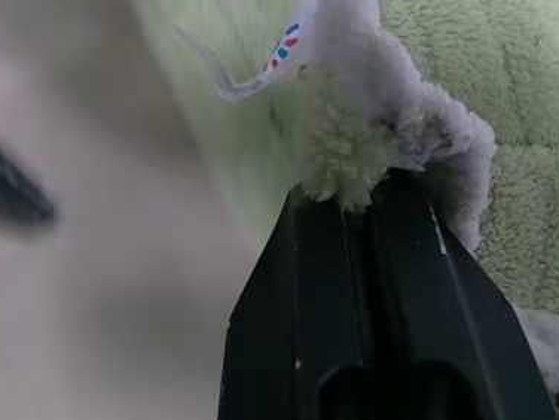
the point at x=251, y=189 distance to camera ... 11 centimetres.
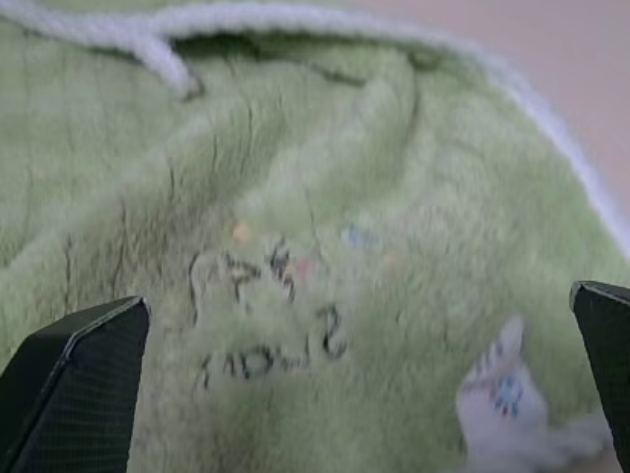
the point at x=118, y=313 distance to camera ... 9 centimetres.
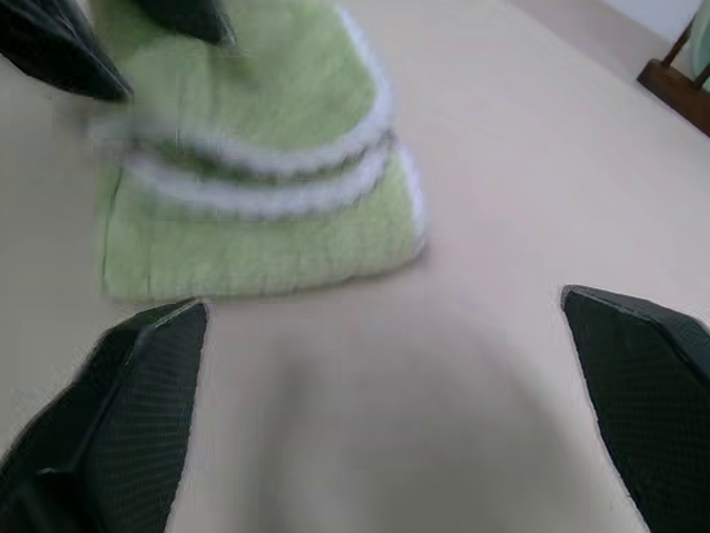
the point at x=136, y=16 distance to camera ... 18 centimetres.
